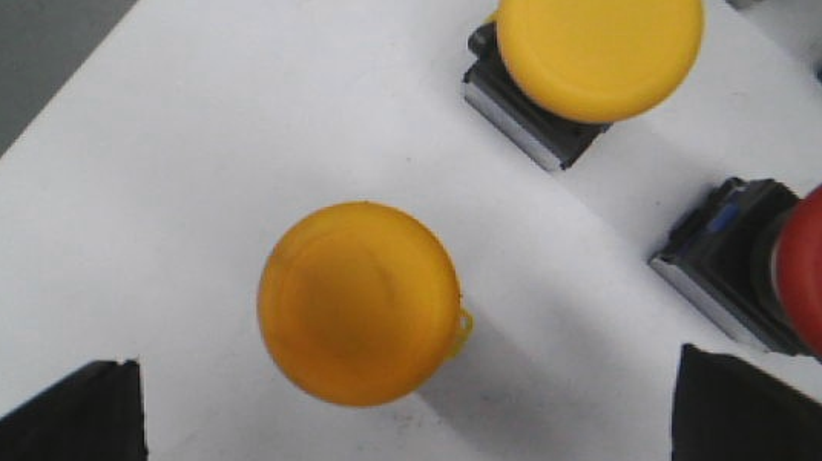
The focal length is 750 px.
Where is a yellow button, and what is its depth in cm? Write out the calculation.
Location: (601, 6)
Opposite edges: (497, 21), (701, 21)
Apparent size = 701 - 497 = 204 px
Physical size ~ 3.7 cm
Distance from the camera = focal length * physical size / apparent size = 750 * 3.7 / 204 = 13.6 cm
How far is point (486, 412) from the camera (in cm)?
21.0
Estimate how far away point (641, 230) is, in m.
0.211
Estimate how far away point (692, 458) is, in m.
0.099
